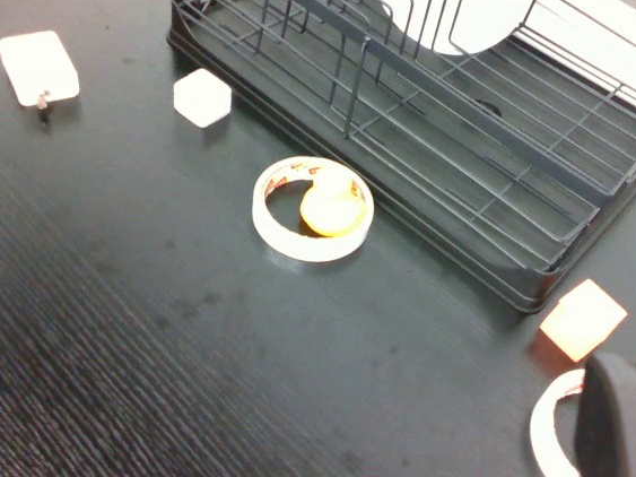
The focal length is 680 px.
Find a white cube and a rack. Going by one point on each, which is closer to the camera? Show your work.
White cube: at (201, 97), depth ≈ 57.0 cm
Rack: at (528, 176), depth ≈ 63.0 cm
Comparison: 57.0 < 63.0
Answer: white cube
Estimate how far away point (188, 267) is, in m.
0.492
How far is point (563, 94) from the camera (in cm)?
73.5
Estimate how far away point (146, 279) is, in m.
0.478
